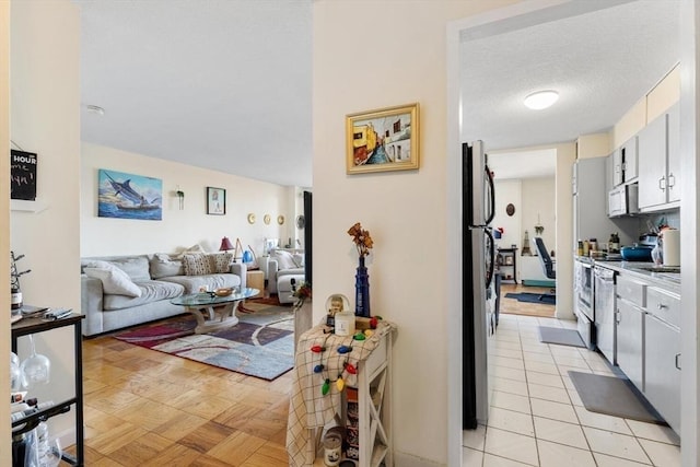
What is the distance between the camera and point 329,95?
1.67 metres

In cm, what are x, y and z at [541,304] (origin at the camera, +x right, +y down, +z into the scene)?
(306, 113, 516)

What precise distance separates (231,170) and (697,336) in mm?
6262

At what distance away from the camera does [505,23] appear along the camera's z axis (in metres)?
1.35

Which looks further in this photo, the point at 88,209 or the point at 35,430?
the point at 88,209

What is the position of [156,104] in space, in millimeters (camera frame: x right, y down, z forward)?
(-1825, -1220, 3059)

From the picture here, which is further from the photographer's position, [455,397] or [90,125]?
[90,125]

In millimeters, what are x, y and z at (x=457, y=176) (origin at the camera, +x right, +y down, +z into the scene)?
(471, -249, 1415)

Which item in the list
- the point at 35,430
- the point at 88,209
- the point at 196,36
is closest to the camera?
the point at 35,430

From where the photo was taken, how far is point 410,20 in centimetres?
150

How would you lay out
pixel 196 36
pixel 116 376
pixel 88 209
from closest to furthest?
pixel 196 36 < pixel 116 376 < pixel 88 209

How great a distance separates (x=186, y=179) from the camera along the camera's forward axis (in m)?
5.66

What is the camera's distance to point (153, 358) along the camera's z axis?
117 inches

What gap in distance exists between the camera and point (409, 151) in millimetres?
1481

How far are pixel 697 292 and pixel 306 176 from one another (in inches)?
247

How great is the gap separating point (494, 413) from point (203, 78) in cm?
320

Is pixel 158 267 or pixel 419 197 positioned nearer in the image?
pixel 419 197

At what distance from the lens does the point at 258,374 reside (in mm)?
2615

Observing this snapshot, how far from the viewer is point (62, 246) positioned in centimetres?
171

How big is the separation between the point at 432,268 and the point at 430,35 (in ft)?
3.46

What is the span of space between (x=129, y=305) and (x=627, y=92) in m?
5.44

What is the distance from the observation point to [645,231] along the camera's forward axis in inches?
133

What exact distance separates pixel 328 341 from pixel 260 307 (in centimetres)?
396
